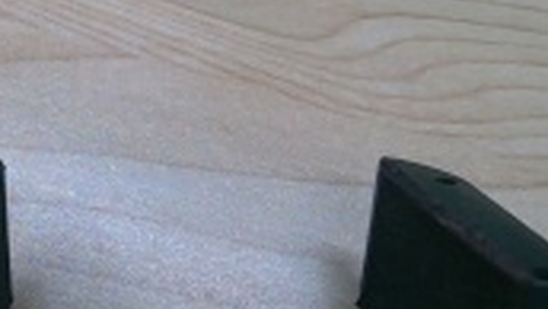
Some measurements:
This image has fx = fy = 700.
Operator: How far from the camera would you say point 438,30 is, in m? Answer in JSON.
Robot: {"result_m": 0.145}
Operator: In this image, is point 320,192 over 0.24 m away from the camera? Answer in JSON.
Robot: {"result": false}
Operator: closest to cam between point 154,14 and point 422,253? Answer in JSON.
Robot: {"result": "point 422,253"}
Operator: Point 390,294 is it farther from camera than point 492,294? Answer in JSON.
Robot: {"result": true}
